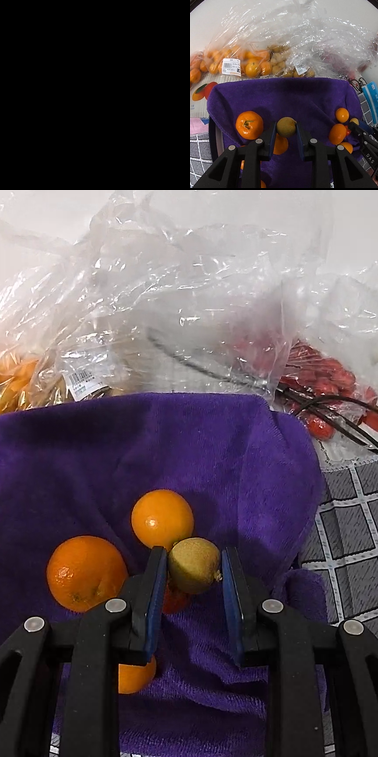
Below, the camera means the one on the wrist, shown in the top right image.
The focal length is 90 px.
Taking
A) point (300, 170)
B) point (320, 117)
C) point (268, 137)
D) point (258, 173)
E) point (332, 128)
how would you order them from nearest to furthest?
point (258, 173) → point (268, 137) → point (300, 170) → point (332, 128) → point (320, 117)

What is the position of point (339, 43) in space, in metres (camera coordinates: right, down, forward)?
(0.116, -0.112, 0.147)

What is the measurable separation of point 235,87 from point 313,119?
156 millimetres

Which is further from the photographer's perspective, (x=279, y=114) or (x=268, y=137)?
(x=279, y=114)

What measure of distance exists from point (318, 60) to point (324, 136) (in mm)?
161

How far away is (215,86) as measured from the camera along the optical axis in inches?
4.95

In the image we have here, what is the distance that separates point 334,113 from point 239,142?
0.651 ft

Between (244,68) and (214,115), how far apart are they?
4.22 inches

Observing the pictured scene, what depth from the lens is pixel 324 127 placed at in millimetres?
162

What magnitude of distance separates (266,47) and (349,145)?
0.285 meters

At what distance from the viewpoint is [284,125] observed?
108mm

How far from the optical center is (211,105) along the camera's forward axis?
11.0cm

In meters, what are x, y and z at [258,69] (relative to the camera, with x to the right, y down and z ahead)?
(-0.051, -0.051, 0.177)

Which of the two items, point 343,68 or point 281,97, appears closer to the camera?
point 281,97

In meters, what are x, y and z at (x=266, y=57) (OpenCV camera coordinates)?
(-0.040, -0.085, 0.194)

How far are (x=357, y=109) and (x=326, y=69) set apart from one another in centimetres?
13.7

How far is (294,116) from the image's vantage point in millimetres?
163

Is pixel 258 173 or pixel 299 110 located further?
pixel 299 110

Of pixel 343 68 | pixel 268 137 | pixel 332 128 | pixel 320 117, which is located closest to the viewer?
pixel 268 137

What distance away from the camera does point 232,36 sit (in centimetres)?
13.6

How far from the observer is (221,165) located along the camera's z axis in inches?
1.51

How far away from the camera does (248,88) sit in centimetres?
14.8

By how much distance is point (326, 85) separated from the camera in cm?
18.8
